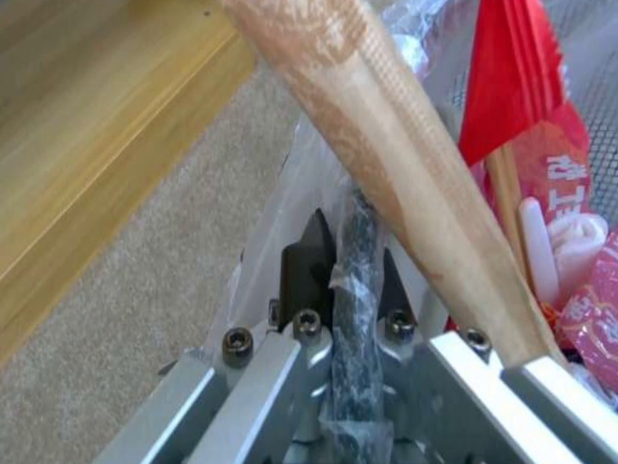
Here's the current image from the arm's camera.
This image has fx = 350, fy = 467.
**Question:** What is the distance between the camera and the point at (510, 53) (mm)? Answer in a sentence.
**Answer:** The z-distance from the camera to the point at (510, 53) is 124 mm.

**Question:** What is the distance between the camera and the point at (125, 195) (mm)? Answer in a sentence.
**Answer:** The z-distance from the camera to the point at (125, 195) is 524 mm.

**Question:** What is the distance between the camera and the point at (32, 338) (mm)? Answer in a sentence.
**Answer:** The z-distance from the camera to the point at (32, 338) is 457 mm.

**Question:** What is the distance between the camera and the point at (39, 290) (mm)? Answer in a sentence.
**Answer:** The z-distance from the camera to the point at (39, 290) is 448 mm.

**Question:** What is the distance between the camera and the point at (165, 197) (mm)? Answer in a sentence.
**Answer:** The z-distance from the camera to the point at (165, 197) is 571 mm.

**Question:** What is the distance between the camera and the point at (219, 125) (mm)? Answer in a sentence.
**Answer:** The z-distance from the camera to the point at (219, 125) is 648 mm.

